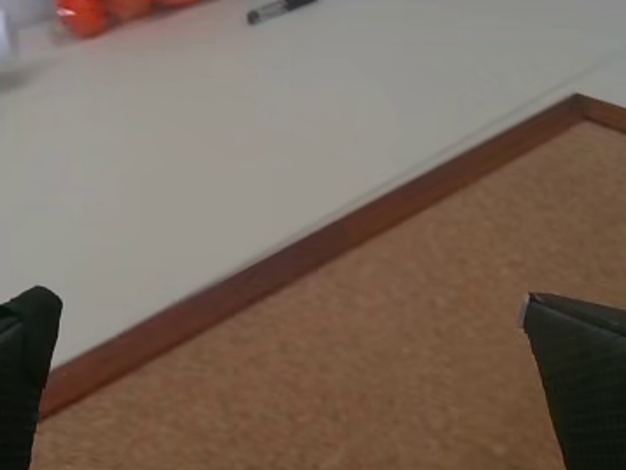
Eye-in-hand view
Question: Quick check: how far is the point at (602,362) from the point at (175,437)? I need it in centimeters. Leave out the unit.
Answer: 14.5

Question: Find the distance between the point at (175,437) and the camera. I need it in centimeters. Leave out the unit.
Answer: 20.2

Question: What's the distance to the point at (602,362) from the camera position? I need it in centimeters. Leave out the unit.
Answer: 8.7

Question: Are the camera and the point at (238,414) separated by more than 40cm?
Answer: no

